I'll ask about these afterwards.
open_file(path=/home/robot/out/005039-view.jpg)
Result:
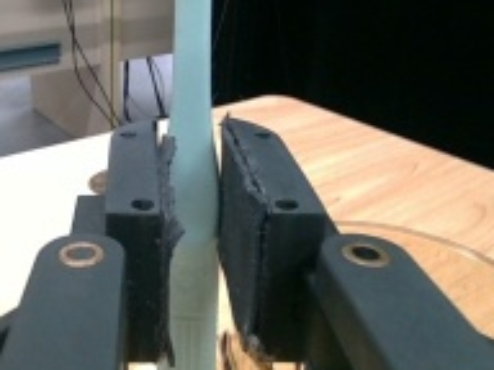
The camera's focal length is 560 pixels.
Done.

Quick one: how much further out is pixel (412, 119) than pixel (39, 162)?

37.4 in

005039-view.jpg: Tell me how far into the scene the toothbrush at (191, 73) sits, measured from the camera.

3.6 in

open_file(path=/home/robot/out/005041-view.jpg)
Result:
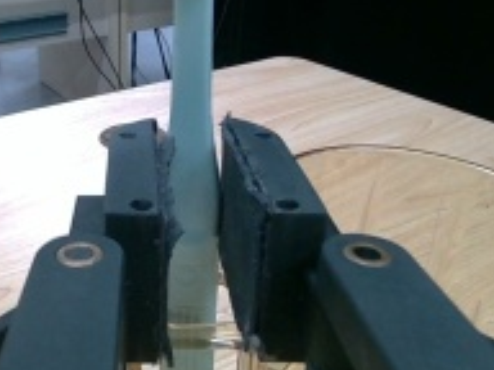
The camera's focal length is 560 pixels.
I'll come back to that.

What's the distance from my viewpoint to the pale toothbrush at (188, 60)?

3.6 in

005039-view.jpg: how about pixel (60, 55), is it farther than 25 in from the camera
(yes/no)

Yes

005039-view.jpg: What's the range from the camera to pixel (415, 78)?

51.8 in

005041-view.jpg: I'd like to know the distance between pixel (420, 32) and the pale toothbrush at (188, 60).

51.6 in

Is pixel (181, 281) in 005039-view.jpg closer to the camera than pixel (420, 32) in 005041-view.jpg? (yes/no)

Yes

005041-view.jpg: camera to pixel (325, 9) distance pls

58.3 in

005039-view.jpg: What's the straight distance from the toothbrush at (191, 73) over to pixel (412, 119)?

52.0 in

